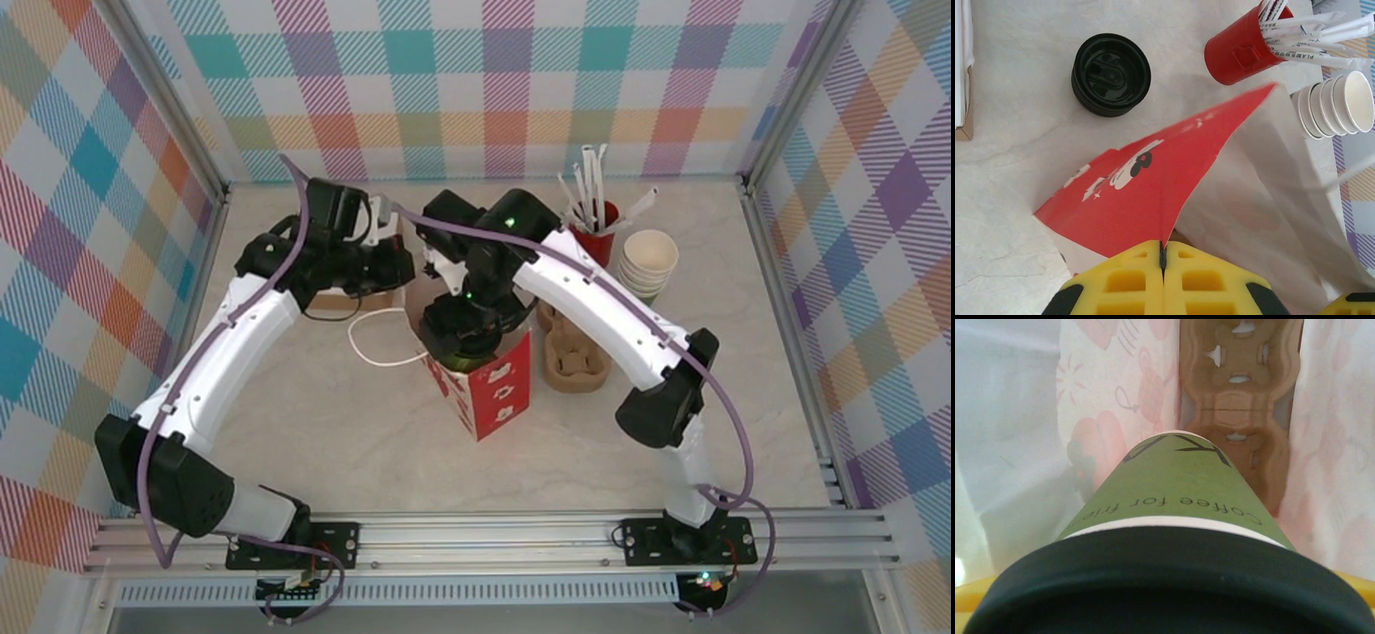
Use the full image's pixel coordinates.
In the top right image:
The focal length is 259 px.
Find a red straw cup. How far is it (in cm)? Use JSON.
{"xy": [1240, 49], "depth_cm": 38.4}
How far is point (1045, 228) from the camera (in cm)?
29.5
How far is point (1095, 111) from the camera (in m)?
0.314
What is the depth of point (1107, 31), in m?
0.361
